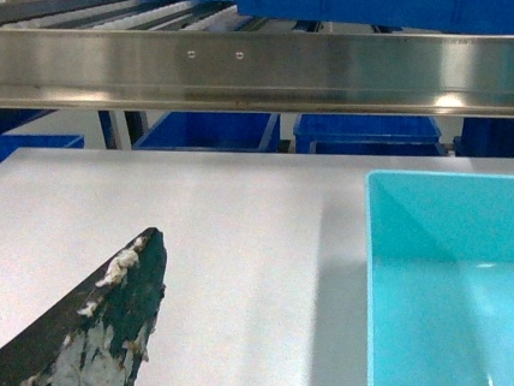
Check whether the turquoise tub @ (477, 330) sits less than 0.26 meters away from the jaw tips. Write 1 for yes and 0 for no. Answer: 0
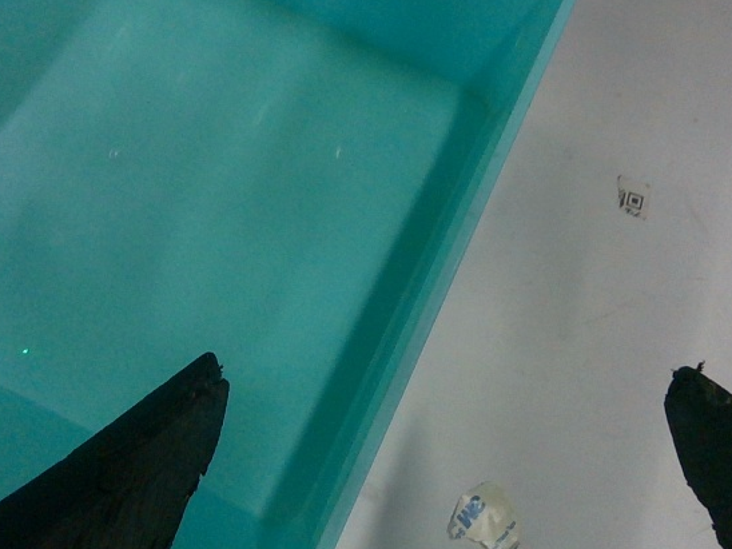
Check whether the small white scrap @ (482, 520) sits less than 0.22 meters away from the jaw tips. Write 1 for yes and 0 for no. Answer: 1
